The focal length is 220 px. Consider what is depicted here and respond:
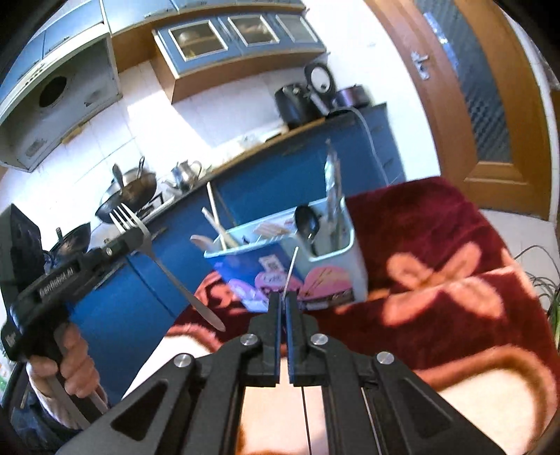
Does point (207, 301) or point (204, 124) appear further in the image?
point (204, 124)

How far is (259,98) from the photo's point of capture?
1197 millimetres

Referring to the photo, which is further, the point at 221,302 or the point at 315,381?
the point at 221,302

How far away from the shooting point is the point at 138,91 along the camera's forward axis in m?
0.803

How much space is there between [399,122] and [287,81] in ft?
2.800

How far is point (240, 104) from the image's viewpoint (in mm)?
1147

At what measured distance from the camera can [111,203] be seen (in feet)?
1.944

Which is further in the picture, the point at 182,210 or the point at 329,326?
the point at 182,210

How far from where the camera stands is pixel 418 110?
946mm

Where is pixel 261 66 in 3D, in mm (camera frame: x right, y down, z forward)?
(-120, -1130, 1030)

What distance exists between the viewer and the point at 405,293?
0.212 m

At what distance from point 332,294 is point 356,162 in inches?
38.96

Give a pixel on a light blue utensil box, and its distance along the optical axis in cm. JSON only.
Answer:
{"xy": [326, 280], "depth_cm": 23.0}

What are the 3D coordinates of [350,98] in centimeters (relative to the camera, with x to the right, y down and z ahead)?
(43.5, -89.3, 106.1)

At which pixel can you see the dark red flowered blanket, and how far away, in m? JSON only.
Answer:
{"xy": [438, 245], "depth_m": 0.239}

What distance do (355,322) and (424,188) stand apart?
13.34 inches

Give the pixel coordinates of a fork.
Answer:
(291, 268)

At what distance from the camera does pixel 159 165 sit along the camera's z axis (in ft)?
3.228

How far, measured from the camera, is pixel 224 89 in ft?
3.511

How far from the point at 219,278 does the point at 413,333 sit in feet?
1.306

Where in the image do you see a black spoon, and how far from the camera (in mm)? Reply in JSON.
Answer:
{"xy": [305, 221], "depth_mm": 251}
